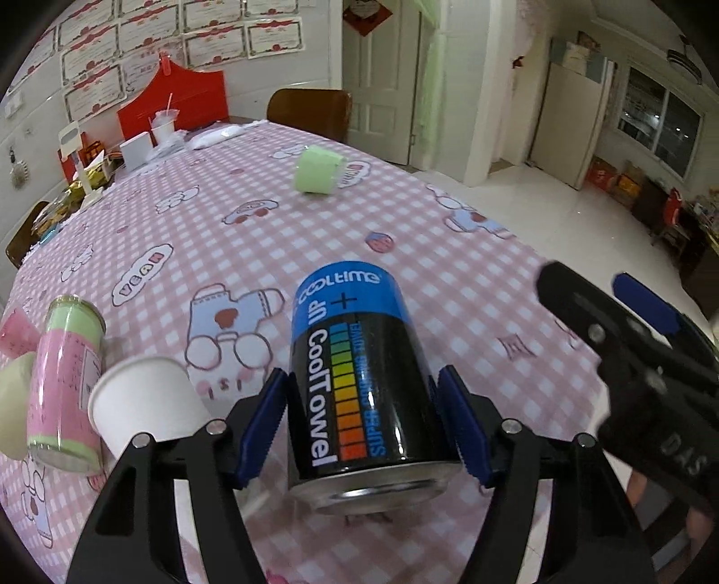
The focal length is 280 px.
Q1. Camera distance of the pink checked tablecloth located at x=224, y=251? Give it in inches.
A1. 10 in.

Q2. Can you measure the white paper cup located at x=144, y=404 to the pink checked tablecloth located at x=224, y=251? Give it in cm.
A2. 19 cm.

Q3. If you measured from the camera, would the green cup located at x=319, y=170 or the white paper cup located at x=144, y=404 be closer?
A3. The white paper cup.

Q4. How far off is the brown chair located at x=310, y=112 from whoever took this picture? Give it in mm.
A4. 666 mm.

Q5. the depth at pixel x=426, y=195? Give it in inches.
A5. 13 in.

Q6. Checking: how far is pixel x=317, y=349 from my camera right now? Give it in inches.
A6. 4 in.

